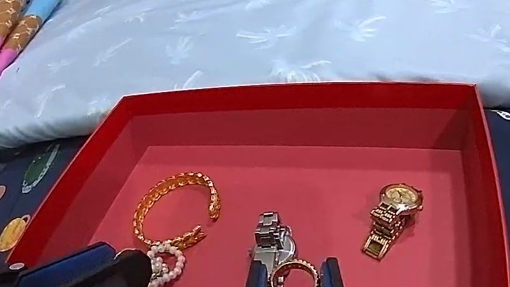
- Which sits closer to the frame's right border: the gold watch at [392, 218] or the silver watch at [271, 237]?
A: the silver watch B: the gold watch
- B
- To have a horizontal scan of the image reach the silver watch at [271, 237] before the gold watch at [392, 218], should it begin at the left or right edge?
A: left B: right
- A
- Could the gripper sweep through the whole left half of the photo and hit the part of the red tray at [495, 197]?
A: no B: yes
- A
